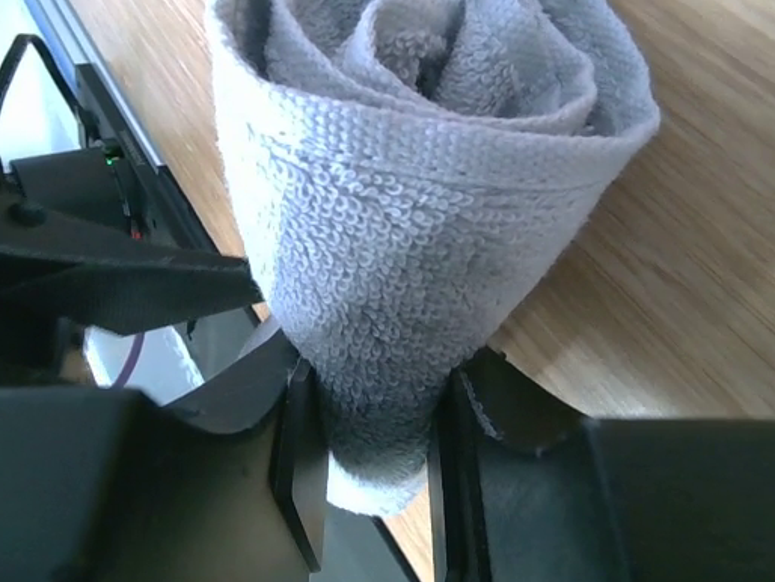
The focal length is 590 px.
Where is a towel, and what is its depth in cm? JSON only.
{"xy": [430, 113], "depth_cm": 7.2}
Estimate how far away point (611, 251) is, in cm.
11.8
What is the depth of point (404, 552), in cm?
22.6
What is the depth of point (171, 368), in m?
0.410
